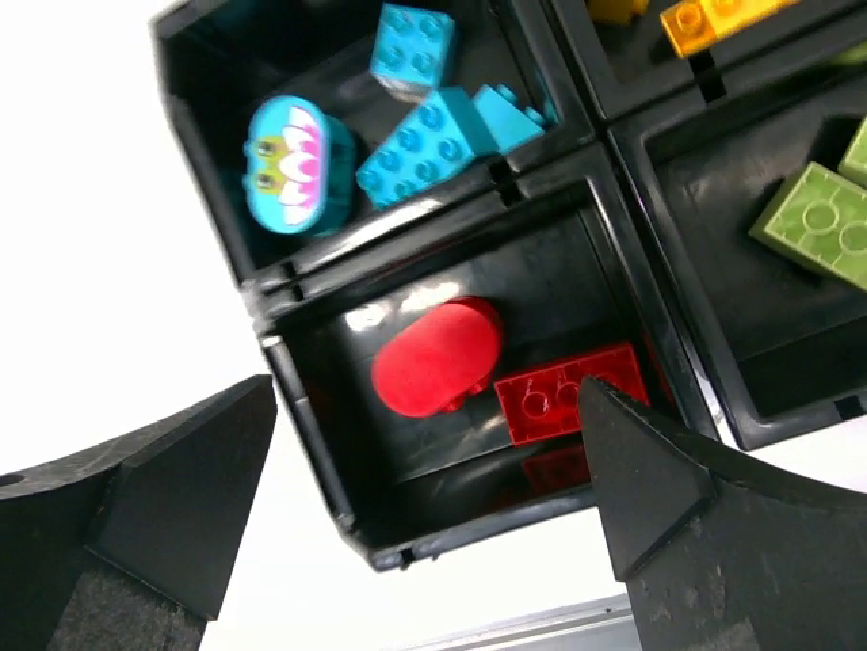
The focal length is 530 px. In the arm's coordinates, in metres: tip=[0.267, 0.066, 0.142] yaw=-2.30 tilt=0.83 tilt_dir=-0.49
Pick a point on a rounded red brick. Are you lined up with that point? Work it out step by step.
Rounded red brick: pixel (436, 357)
Where the gripper would land if it went straight down: (484, 350)
Offset right in the picture ≈ -0.021 m
Offset up in the picture ≈ -0.003 m
Picture right, in the arm's axes = (cos(yaw), sin(yaw)) = (cos(-2.30), sin(-2.30)) = (-0.666, -0.746)
Picture up, in the arm's axes = (-sin(yaw), cos(yaw)) = (0.746, -0.666)
Move = offset right · picture right + offset up · picture up = -0.021 · (-0.666, -0.746) + (-0.003) · (0.746, -0.666) = (0.012, 0.018) m
Target = tip + move = (0.267, 0.066) + (0.012, 0.018) = (0.279, 0.084) m
Length of the move = √(0.012² + 0.018²) = 0.022 m
Lined up (within 0.02 m)? 0.022 ≥ 0.02, so no
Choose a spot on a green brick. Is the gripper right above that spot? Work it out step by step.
Green brick: pixel (820, 224)
Where the gripper would land if it went straight down: (484, 350)
Offset right in the picture ≈ 0.135 m
Offset up in the picture ≈ 0.055 m
Picture right, in the arm's axes = (cos(yaw), sin(yaw)) = (cos(-2.30), sin(-2.30)) = (-0.666, -0.746)
Picture up, in the arm's axes = (-sin(yaw), cos(yaw)) = (0.746, -0.666)
Move = offset right · picture right + offset up · picture up = 0.135 · (-0.666, -0.746) + 0.055 · (0.746, -0.666) = (-0.049, -0.137) m
Target = tip + move = (0.267, 0.066) + (-0.049, -0.137) = (0.218, -0.071) m
Length of the move = √((-0.049)² + (-0.137)²) = 0.145 m
Lined up (within 0.02 m)? 0.145 ≥ 0.02, so no
